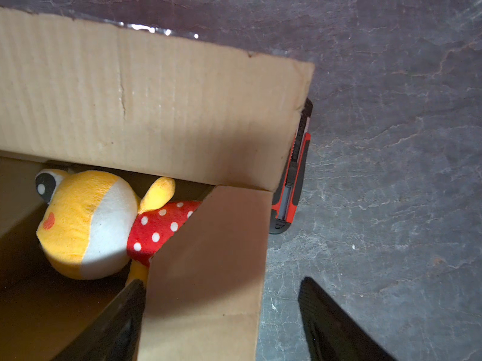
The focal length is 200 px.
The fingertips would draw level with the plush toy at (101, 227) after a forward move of eighty-four millimetres.
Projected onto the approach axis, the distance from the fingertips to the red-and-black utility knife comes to one hundred seventy-six millimetres.
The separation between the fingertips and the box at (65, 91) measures one hundred nineteen millimetres.
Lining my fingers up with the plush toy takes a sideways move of one hundred five millimetres left.
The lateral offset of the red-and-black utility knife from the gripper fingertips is ninety-seven millimetres right.
